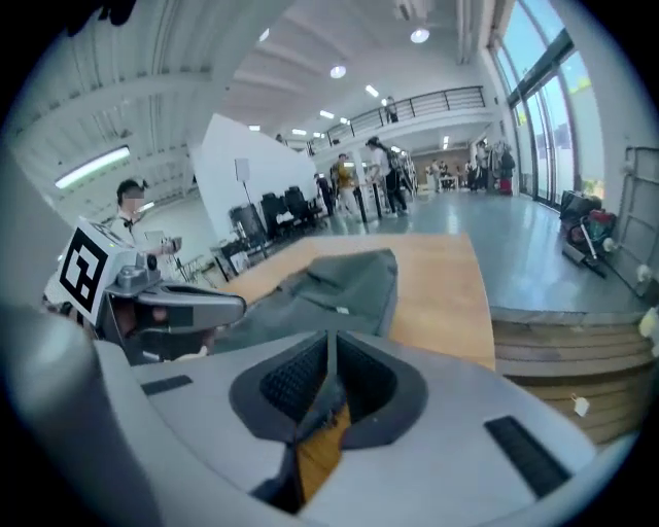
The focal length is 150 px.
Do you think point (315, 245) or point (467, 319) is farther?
point (315, 245)

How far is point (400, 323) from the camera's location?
283 mm

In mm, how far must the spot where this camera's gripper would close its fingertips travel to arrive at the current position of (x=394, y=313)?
257

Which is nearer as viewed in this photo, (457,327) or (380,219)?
(457,327)

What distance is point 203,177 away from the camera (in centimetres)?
228.1

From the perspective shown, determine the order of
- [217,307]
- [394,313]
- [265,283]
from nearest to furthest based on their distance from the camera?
[217,307] < [394,313] < [265,283]

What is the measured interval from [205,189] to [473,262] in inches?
147.87

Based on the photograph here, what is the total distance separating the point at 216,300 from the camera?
125 millimetres

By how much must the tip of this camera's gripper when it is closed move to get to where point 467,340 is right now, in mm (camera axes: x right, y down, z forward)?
(238, 89, 90)

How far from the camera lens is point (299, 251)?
35.78 inches

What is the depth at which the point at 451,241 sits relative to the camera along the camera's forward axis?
518 millimetres

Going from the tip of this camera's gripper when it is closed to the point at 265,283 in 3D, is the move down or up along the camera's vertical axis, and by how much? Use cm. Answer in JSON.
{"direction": "down", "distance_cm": 5.9}

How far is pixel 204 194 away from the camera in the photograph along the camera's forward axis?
236.0 centimetres

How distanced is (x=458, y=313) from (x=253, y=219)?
3.624m

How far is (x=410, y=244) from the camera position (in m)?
0.595

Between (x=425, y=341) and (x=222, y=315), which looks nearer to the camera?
(x=222, y=315)

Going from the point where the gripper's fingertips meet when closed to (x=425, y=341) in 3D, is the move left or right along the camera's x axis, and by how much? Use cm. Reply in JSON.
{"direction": "right", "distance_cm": 16.9}

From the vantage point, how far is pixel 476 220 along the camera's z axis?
6.181 ft

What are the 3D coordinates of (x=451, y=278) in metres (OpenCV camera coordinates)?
(0.310, 0.054, 0.347)

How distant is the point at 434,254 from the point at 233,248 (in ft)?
6.007

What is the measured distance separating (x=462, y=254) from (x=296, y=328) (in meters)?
0.534

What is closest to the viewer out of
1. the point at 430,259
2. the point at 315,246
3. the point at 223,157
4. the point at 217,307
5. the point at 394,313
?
the point at 217,307

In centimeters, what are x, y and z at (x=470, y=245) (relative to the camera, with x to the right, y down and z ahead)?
(49.6, -4.4, 45.4)

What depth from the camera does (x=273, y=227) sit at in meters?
3.514

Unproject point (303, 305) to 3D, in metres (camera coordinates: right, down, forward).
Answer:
(-0.063, 0.100, 0.315)

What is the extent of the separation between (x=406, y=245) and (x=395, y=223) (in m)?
2.274

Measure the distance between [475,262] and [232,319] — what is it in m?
0.573
